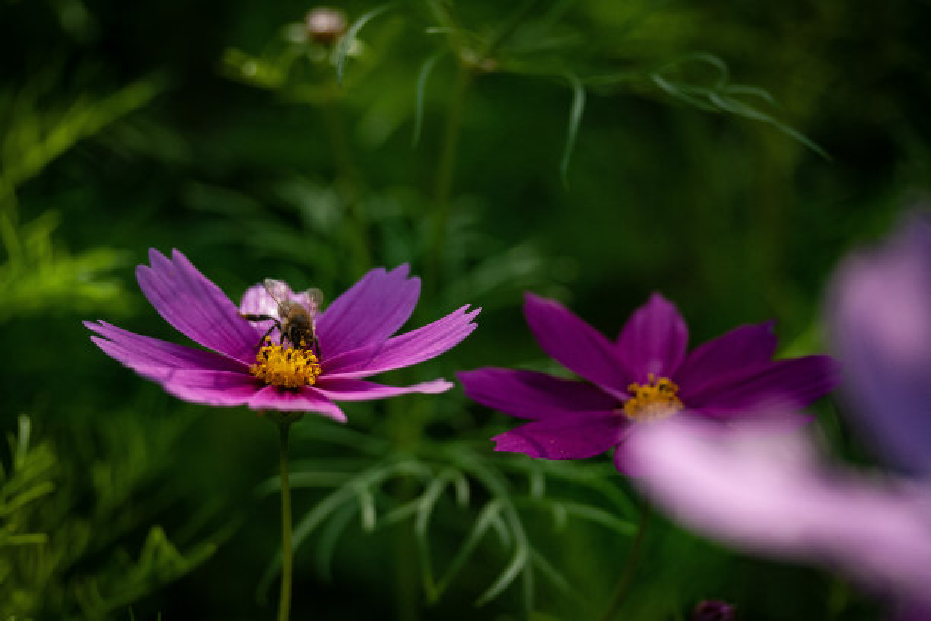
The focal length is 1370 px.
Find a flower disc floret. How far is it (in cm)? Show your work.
Location: (285, 366)
Opposite edges: (256, 361), (318, 370)
Span in the image = sqrt((318 - 256)^2 + (370 - 361)^2) = 63 px
Physical span ≈ 1.2 cm
Depth = focal length * physical span / span in the image = 1370 * 1.2 / 63 = 26.1 cm
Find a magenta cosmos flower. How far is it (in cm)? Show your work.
Location: (274, 359)
Opposite edges: (92, 338), (460, 341)
Span in the image = sqrt((460 - 92)^2 + (341 - 338)^2) = 368 px
Physical span ≈ 6.9 cm
Depth = focal length * physical span / span in the image = 1370 * 6.9 / 368 = 25.7 cm
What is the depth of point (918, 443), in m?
0.182
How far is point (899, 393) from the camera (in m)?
0.181
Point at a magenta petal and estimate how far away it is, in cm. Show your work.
Location: (533, 393)
Opposite edges: (460, 381), (618, 404)
Span in the image = sqrt((618 - 460)^2 + (404 - 381)^2) = 160 px
Physical span ≈ 3.1 cm
Depth = focal length * physical span / span in the image = 1370 * 3.1 / 160 = 26.5 cm
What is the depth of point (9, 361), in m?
0.393
